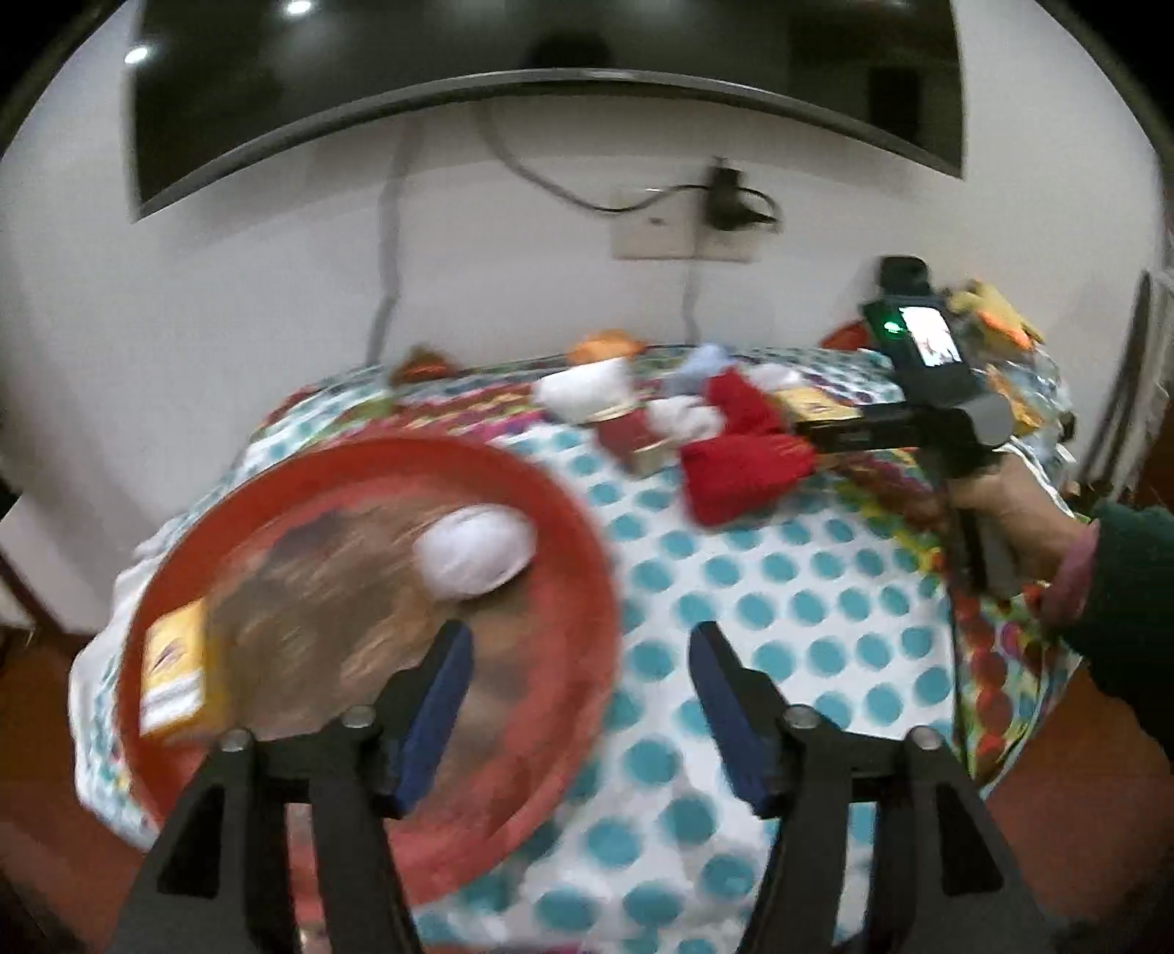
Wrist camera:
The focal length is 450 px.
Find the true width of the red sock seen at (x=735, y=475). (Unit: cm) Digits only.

5.0

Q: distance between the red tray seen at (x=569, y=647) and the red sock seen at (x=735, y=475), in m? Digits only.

0.145

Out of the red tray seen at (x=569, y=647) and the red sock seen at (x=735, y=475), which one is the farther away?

red sock

